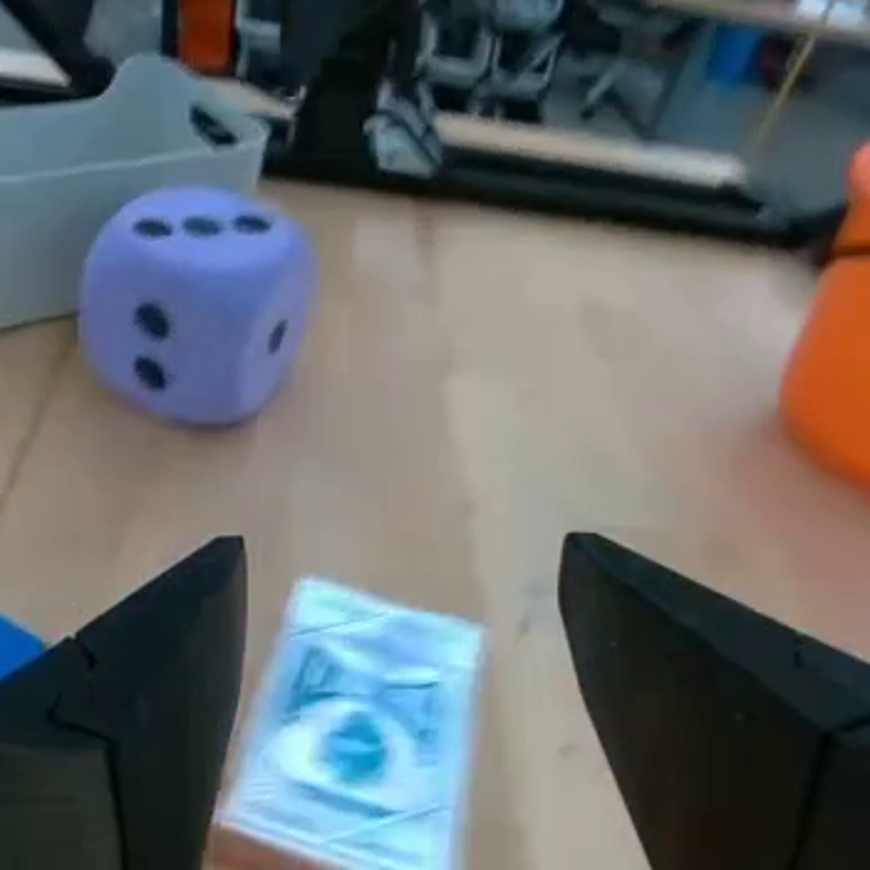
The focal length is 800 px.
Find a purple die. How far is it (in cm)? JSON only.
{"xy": [197, 301], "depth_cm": 31.8}
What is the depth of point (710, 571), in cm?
34.1
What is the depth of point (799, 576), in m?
0.35
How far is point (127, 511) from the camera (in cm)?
31.8
